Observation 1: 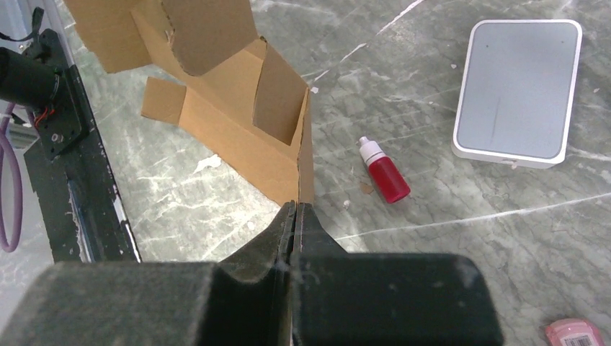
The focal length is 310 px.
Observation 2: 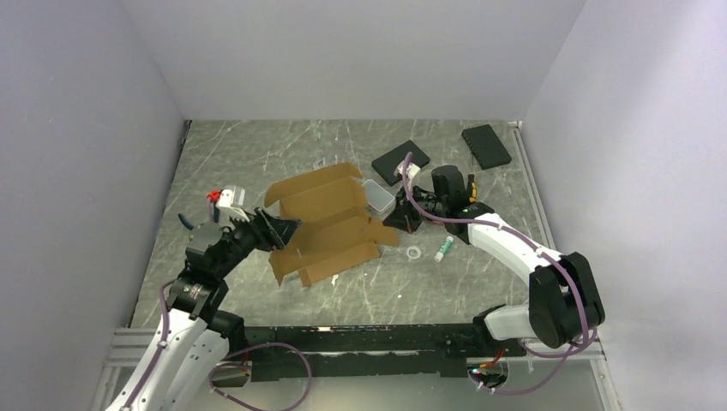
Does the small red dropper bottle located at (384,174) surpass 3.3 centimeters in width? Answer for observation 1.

no

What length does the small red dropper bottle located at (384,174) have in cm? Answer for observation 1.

6.0 centimeters

